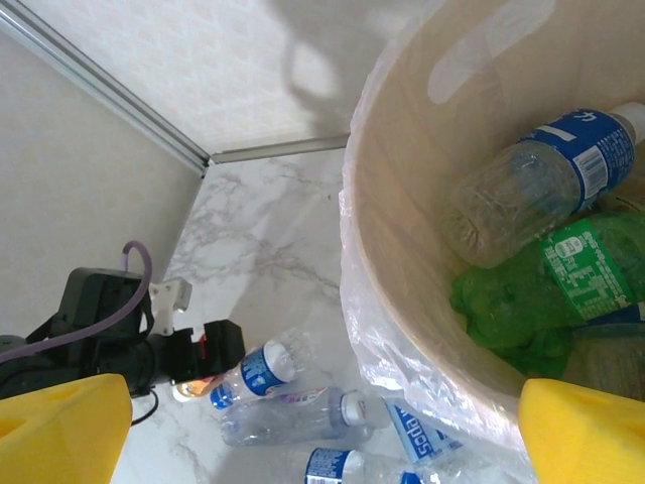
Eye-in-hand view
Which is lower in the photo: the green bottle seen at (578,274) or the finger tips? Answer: the finger tips
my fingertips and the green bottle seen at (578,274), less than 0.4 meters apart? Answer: yep
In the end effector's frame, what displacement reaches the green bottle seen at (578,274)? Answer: right 0.149 meters / down 0.041 meters / forward 0.135 meters
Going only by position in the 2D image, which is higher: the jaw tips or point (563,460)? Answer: the jaw tips
